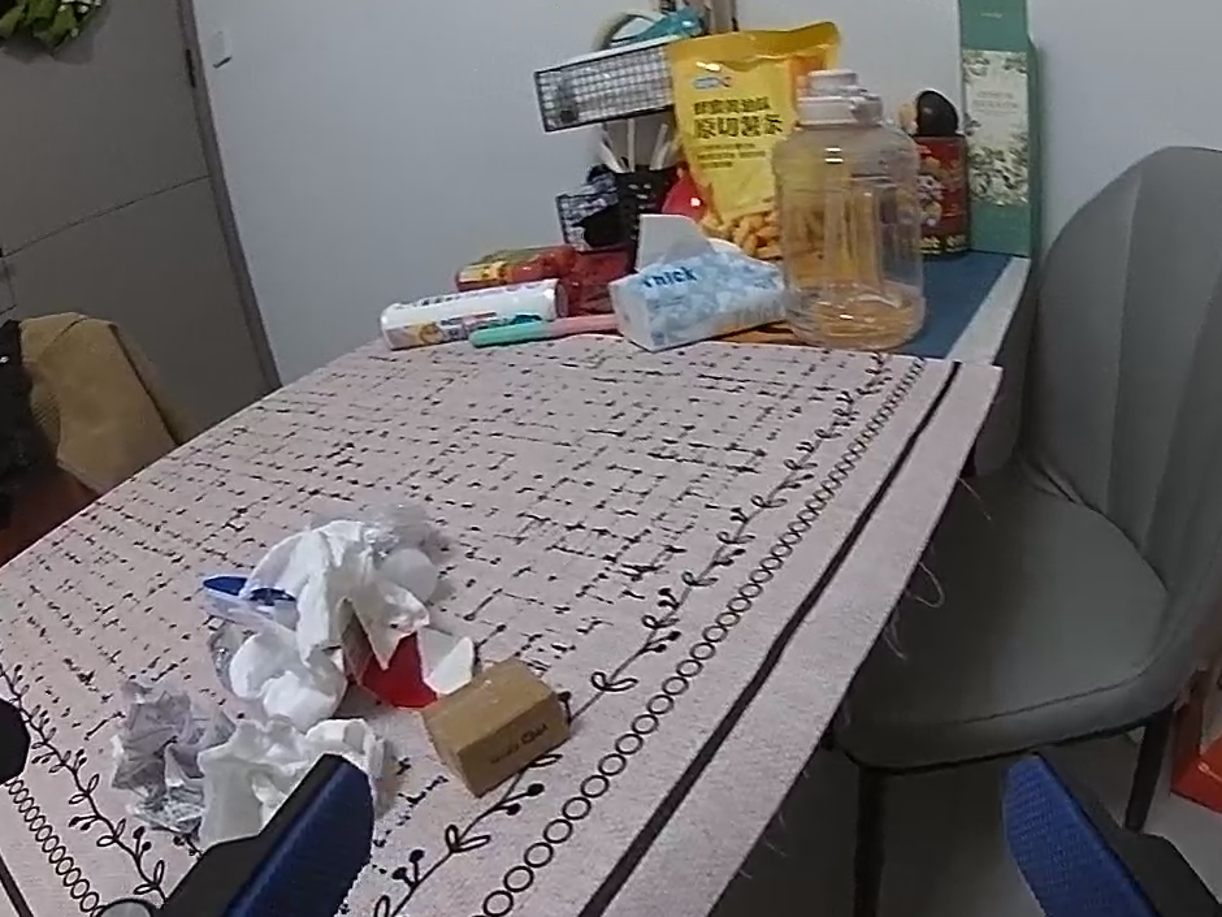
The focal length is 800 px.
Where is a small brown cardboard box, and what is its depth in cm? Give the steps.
Location: (501, 723)
Opposite edges: (469, 681), (524, 765)
Span in pixels = √((524 − 469)² + (765 − 681)²) = 100 px
Actual span ≈ 3.8 cm
Depth = focal length × actual span ÷ span in pixels = 800 × 3.8 ÷ 100 = 30.4 cm
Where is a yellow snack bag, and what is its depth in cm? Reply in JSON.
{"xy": [732, 83], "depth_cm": 74.7}
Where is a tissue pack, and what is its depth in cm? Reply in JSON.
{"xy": [710, 294], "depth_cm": 67.8}
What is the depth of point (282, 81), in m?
1.438
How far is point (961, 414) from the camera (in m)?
0.515
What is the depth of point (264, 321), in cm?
192.0
